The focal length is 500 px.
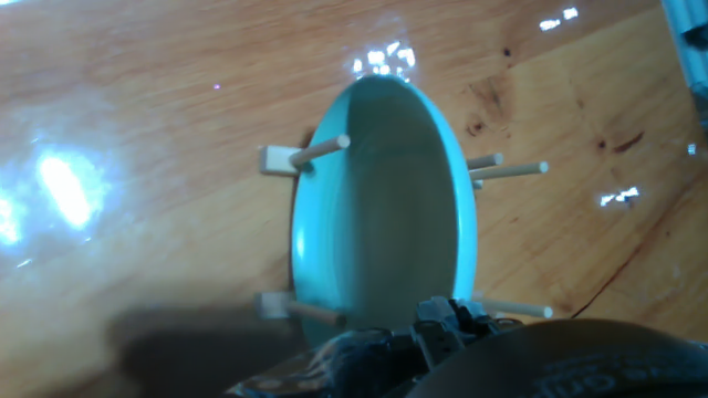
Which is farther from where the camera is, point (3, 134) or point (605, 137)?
point (605, 137)

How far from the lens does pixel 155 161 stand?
0.36 metres

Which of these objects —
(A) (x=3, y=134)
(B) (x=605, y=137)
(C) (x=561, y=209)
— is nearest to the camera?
(A) (x=3, y=134)

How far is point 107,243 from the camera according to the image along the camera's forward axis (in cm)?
34.3

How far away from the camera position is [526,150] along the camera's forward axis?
0.53 m

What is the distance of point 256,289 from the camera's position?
38.7 centimetres

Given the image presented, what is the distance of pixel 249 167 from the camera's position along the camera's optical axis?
1.286 feet

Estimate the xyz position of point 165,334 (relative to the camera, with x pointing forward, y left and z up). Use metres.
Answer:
(0.354, 0.138, -0.093)

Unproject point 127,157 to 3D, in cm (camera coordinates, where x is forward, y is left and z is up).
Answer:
(35.3, 16.4, 3.1)

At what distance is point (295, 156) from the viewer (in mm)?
371

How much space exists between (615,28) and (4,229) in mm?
649

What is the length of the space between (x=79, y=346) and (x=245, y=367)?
113 millimetres

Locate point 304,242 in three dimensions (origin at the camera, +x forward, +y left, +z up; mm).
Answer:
(391, 44, -32)

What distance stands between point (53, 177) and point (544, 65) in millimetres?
477

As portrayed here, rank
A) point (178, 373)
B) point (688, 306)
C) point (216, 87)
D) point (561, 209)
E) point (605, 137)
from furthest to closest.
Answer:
point (688, 306) → point (605, 137) → point (561, 209) → point (216, 87) → point (178, 373)

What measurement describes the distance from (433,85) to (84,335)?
0.35 m

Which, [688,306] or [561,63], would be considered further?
[688,306]

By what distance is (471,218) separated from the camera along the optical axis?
235 millimetres

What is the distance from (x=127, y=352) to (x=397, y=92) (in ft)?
0.82

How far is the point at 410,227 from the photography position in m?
0.31

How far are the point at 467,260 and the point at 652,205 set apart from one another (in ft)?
1.62

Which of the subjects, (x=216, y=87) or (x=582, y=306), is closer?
(x=216, y=87)

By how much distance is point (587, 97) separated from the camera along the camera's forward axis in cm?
57.8
